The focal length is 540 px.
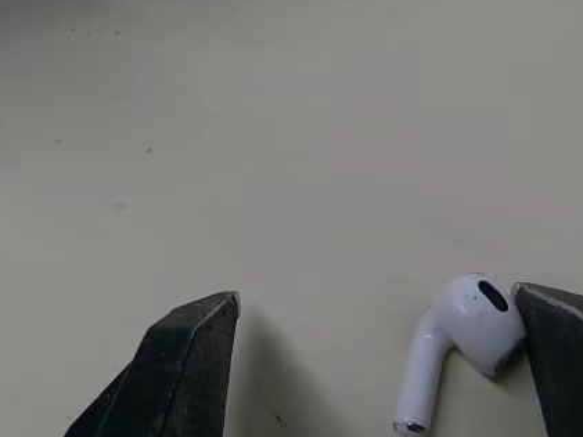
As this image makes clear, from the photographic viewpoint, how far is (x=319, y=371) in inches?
4.30

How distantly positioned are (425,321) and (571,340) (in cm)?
3.4

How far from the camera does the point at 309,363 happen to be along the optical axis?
0.11m

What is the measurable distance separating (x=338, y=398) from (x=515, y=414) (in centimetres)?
3.4

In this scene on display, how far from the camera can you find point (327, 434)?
0.334 ft

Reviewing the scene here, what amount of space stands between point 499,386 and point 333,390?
3.3 cm

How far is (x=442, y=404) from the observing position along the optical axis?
10.1cm

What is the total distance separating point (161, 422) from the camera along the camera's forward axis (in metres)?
0.06

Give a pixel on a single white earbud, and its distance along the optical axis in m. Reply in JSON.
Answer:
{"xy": [459, 340], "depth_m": 0.101}

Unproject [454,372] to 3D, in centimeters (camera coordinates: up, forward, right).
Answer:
(-3.1, 10.4, 3.2)

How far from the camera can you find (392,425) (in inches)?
3.94

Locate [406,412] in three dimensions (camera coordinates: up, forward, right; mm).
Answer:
(-36, 97, 21)

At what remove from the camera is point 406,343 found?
0.353 ft

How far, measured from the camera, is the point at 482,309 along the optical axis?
0.321 feet
